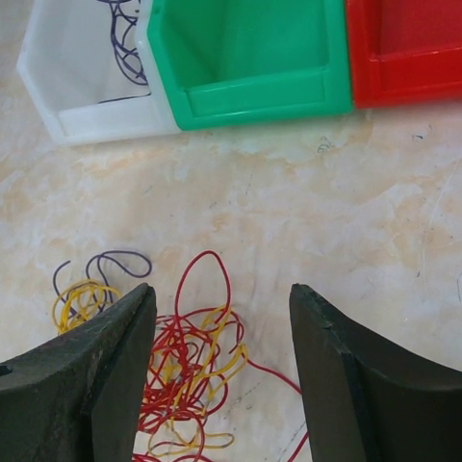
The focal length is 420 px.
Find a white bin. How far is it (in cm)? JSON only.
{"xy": [71, 76], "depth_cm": 34.7}
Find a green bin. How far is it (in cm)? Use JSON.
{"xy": [250, 53], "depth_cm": 32.1}
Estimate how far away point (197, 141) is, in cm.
32.3
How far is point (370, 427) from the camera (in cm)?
6.7
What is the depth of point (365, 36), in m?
0.220
